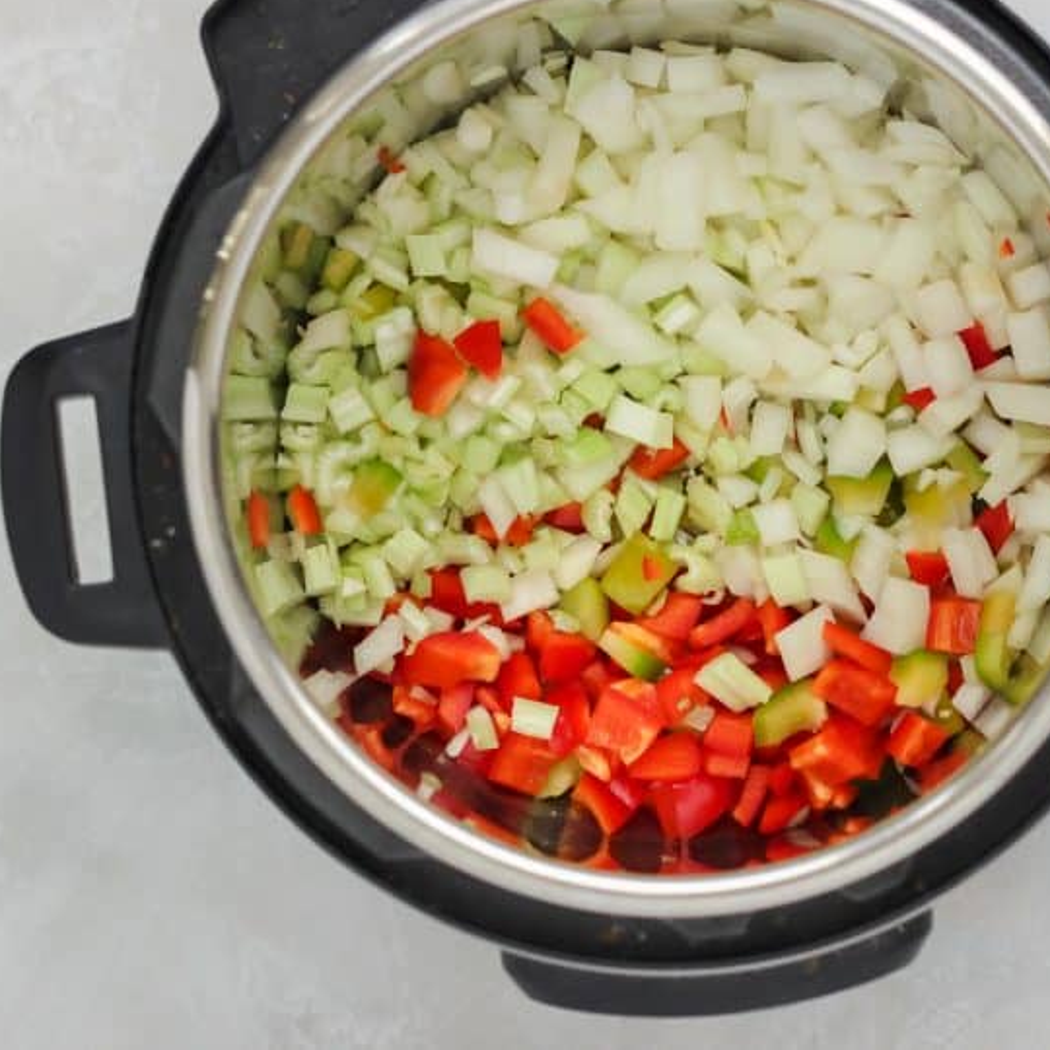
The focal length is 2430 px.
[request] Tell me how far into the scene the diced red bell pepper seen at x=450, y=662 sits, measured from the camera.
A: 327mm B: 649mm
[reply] B
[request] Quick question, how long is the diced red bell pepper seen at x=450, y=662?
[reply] 28mm
